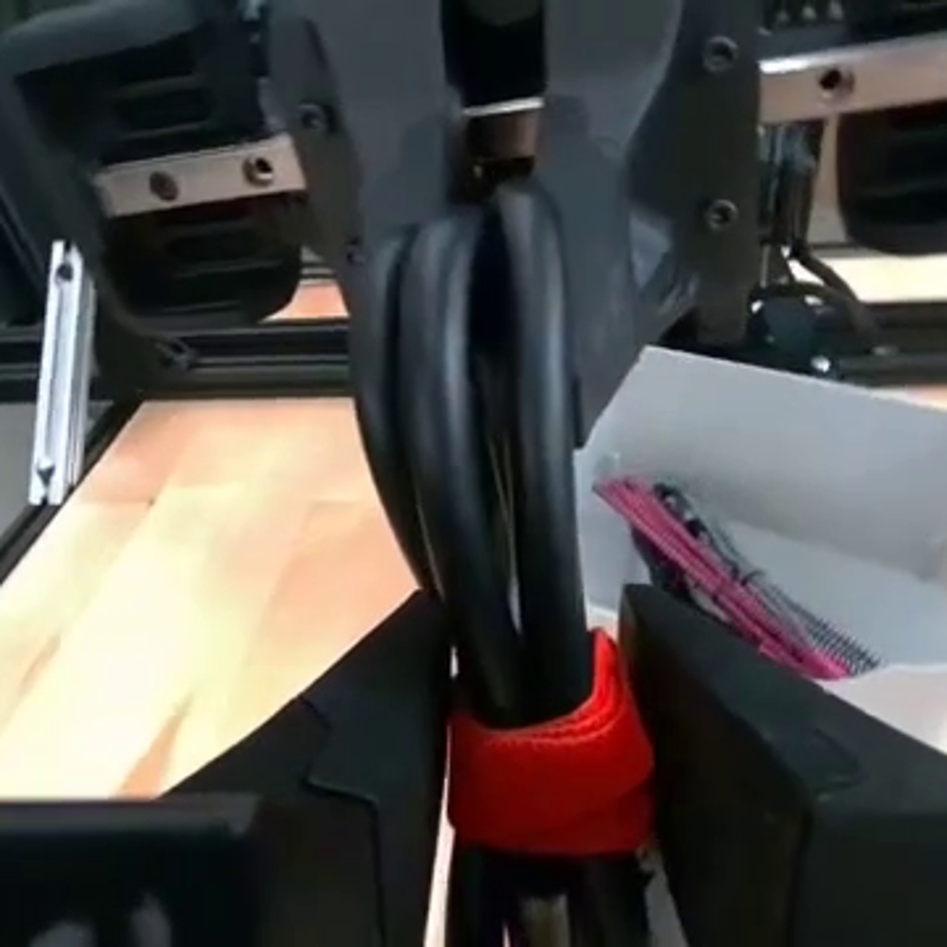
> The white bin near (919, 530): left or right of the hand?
right
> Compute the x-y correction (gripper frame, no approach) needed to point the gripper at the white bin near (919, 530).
171 millimeters right / 84 millimeters down
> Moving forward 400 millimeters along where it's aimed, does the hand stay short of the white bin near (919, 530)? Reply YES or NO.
NO
